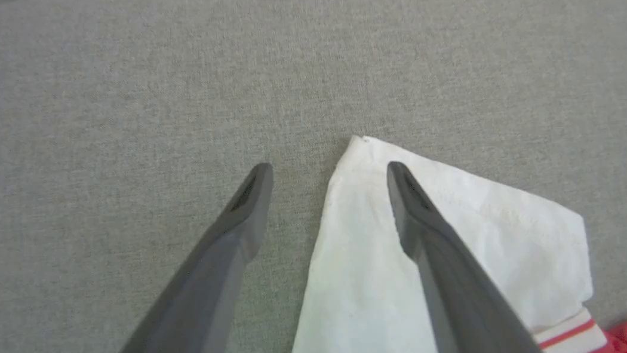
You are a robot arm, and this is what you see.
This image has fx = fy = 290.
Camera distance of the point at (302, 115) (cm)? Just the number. 14.0
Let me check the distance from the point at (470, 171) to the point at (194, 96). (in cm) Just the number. 14.0
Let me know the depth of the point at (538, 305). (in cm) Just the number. 13.9
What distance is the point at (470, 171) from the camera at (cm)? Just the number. 14.1
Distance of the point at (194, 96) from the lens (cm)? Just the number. 13.9
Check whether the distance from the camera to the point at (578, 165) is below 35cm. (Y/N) Y
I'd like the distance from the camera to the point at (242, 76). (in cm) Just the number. 14.1
